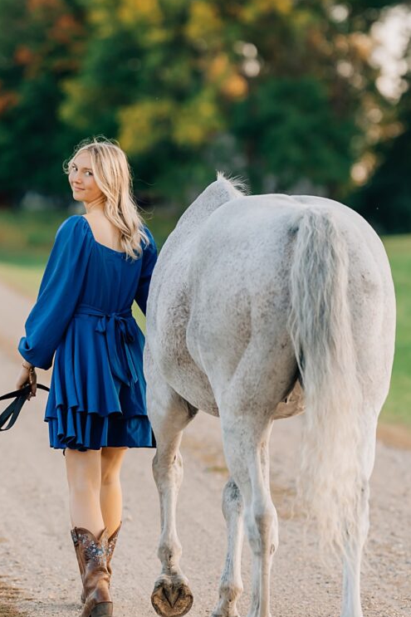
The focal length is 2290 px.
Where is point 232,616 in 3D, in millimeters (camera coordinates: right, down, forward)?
(121, 1361, 10110)

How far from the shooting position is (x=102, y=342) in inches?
427

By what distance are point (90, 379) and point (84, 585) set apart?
37.4 inches

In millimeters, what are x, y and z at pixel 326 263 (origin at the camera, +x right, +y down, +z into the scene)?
(450, -166, 8494)

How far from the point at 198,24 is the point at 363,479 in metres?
69.1

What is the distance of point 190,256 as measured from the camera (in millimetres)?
10047

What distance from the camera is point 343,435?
27.9 feet

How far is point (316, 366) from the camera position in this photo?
27.8ft

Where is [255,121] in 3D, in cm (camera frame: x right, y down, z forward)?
(172, -647, 7919)

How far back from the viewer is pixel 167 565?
10632 millimetres

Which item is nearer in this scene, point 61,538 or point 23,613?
point 23,613

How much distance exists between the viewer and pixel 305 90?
260 feet

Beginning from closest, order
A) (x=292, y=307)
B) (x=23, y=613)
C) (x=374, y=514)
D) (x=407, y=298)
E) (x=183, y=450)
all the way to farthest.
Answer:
(x=292, y=307) < (x=23, y=613) < (x=374, y=514) < (x=183, y=450) < (x=407, y=298)

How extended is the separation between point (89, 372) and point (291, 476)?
7656mm

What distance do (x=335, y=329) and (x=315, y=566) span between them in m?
4.56

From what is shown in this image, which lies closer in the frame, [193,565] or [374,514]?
[193,565]

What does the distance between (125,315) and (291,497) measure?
18.3 feet

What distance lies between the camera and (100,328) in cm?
1082

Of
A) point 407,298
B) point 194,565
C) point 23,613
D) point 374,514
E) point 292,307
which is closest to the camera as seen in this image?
point 292,307

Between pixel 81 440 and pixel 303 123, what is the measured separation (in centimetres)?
6768

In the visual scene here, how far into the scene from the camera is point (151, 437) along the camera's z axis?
1127 centimetres

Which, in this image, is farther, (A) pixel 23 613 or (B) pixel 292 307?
(A) pixel 23 613

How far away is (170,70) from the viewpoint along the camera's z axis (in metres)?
79.1
